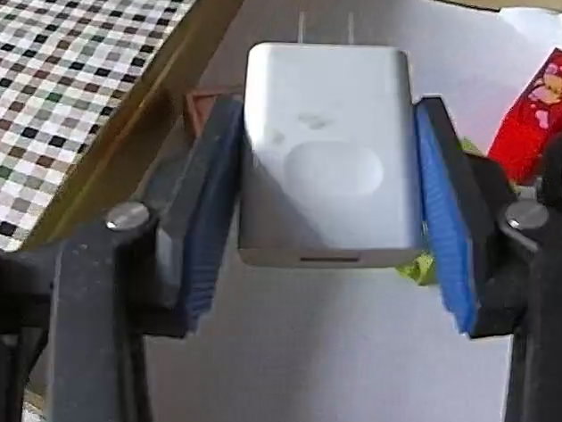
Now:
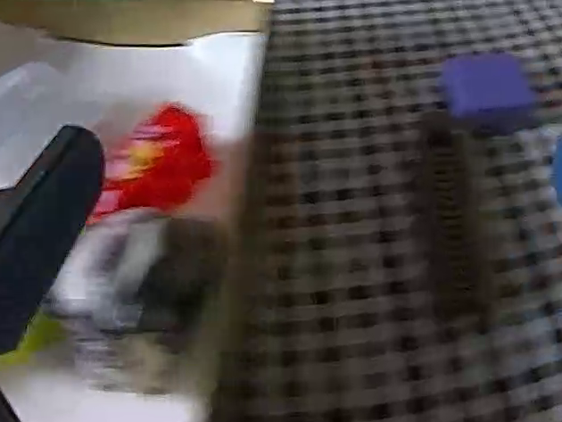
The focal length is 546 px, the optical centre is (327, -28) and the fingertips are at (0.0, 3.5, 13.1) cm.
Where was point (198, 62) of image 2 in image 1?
[515, 29]
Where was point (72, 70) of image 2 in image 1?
[394, 13]
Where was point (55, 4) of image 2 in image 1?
out of view
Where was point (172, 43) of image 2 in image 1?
[491, 7]
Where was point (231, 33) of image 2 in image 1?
[543, 10]
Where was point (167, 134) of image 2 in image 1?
out of view
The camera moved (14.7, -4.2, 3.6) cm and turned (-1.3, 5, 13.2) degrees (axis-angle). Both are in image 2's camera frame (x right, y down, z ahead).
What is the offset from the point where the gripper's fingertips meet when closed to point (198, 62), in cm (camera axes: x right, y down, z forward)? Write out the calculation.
Same point in image 1: (515, 29)
Lens distortion: small
With the camera's turn undone = (515, 29) rotated by (1.3, -5, -13.2) degrees = (470, -23)
Shift in x = 470 − 198 = 272 px
Pixels from centre = 470 − 327 = 143 px
Depth = (focal length × move right − pixels from centre × move ahead) ÷ shift = (546 × 14.7 − 143 × 3.6) ÷ 272 = (8026.2 − 514.8) ÷ 272 = 7511.4 ÷ 272 = 27.6 cm
Right of the camera ≈ -6.7 cm
Down from the camera ≈ 4.7 cm
From the fingertips = (right, down, depth) − fingertips = (-6.7, 4.7, 27.6) − (0.0, 3.5, 13.1) = (-6.7, 1.2, 14.5) cm
Would the fingertips close on that exact spot? no
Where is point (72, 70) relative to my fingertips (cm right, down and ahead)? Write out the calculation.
Same point in image 1: (394, 13)
Lens distortion: too large to triangulate
Depth by eye ≈ 25.6 cm
Right of the camera ≈ -13.1 cm
Down from the camera ≈ 5.0 cm
From the fingertips = (right, down, depth) − fingertips = (-13.1, 5.0, 25.6) − (0.0, 3.5, 13.1) = (-13.1, 1.5, 12.5) cm
Would the fingertips close on that exact spot? no
